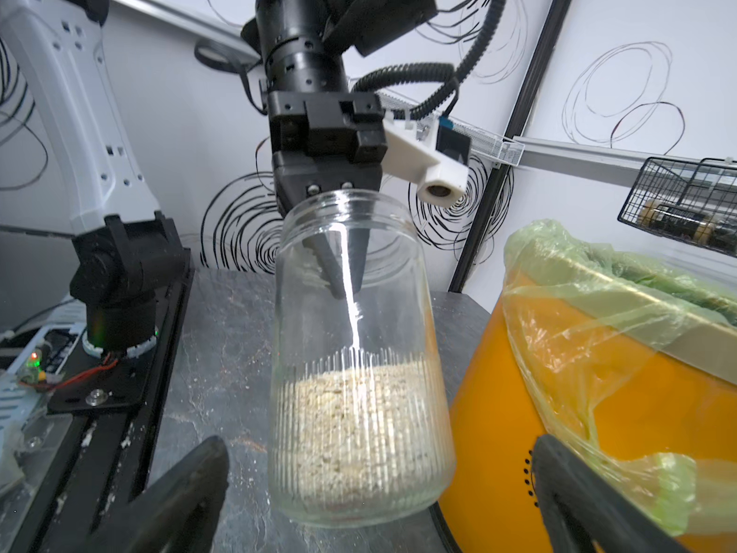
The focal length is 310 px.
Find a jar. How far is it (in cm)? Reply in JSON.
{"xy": [361, 439], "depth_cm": 10.9}
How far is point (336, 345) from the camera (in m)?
0.124
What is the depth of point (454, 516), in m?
0.288
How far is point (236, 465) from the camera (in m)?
0.297
